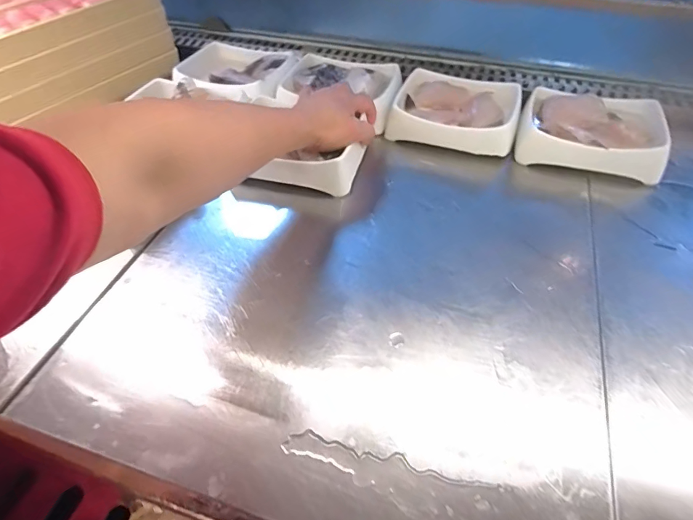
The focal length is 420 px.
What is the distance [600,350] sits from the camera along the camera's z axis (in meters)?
0.343

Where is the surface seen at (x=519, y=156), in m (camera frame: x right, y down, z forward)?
(0.210, -0.125, 0.510)

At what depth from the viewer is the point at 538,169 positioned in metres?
0.502

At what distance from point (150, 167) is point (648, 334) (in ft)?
1.310

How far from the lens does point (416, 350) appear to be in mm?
352

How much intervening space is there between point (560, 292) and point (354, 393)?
0.694 ft

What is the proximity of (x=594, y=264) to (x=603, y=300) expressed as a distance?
0.142 ft

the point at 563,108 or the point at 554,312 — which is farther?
the point at 563,108

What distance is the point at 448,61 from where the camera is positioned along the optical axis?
0.672 metres

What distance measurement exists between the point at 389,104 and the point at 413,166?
0.087 meters

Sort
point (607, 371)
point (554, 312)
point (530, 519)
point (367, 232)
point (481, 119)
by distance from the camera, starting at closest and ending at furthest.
point (530, 519)
point (607, 371)
point (554, 312)
point (367, 232)
point (481, 119)

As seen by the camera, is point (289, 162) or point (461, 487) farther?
point (289, 162)

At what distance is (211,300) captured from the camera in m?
0.387

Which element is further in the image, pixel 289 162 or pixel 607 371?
pixel 289 162

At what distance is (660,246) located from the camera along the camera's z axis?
41.9cm

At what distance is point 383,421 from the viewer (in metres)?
0.315

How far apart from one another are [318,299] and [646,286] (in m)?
0.301

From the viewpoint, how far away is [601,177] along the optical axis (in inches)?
19.24

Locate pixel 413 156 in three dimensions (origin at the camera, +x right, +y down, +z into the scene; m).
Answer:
(0.086, -0.133, 0.542)

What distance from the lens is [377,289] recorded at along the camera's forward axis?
0.392m

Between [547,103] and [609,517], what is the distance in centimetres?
47.2

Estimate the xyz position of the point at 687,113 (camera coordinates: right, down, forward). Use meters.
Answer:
(0.434, -0.187, 0.535)

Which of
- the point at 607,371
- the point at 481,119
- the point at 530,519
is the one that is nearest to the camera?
the point at 530,519
